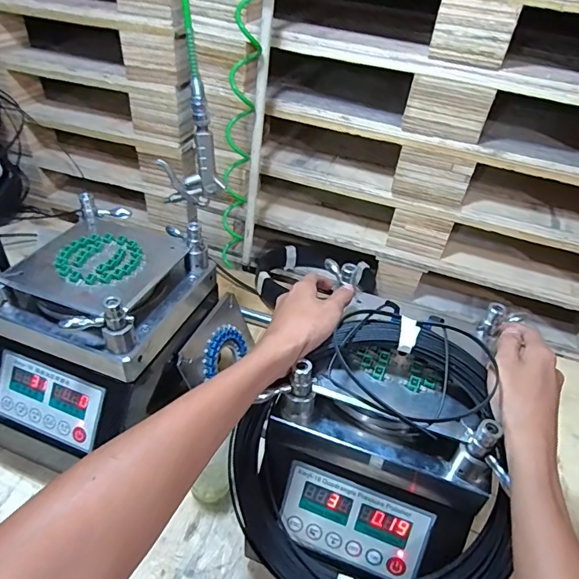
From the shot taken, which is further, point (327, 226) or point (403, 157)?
point (327, 226)

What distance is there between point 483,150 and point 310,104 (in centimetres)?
33.6

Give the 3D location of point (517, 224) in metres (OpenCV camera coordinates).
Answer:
(0.433, -0.122, 0.865)

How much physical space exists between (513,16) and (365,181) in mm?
355

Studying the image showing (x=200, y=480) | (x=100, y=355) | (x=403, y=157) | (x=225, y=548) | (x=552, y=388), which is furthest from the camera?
(x=403, y=157)

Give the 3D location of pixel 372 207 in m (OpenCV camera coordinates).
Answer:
(0.195, -0.190, 1.066)

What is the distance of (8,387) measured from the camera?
57.2cm

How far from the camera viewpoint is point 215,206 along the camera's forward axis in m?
1.099

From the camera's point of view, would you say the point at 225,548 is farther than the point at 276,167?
No

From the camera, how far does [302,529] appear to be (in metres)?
0.479

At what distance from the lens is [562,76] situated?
0.748m

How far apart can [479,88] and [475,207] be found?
0.732 feet

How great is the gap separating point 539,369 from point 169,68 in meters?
0.890

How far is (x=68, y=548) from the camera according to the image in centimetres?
24.8

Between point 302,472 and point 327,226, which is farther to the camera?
point 327,226

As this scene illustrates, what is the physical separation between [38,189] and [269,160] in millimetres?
708

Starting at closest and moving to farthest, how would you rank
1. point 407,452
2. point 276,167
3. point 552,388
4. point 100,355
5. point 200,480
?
1. point 552,388
2. point 407,452
3. point 100,355
4. point 200,480
5. point 276,167

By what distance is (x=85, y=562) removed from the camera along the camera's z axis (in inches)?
9.93

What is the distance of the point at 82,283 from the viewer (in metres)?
0.544

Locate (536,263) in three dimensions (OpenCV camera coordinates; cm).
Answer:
(55.0, -5.7, 101.0)

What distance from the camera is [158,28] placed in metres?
0.907

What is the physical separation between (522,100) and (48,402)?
103.6 cm

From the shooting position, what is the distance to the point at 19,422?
575 millimetres
